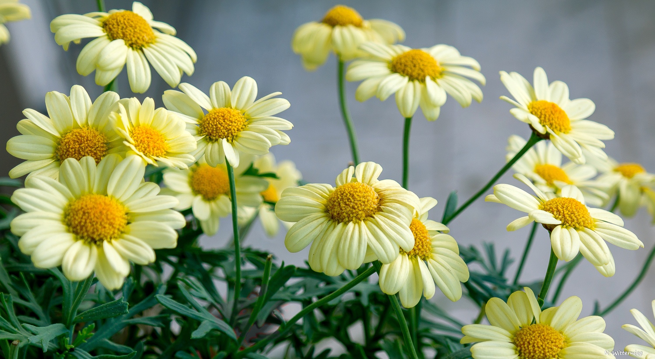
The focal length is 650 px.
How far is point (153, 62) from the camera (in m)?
0.197
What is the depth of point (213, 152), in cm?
17.9
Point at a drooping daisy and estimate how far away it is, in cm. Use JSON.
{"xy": [95, 218], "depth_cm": 15.3}
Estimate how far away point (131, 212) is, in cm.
16.0
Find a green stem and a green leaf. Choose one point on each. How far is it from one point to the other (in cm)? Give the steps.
Green stem: at (236, 245), depth ~ 19.5 cm
Green leaf: at (103, 311), depth ~ 17.7 cm
Difference in the image plane ~ 3.7 cm
Depth difference = 19.5 - 17.7 = 1.8 cm
Total distance = sqrt(difference in the image plane**2 + depth difference**2) = sqrt(3.7**2 + 1.8**2) = 4.1 cm
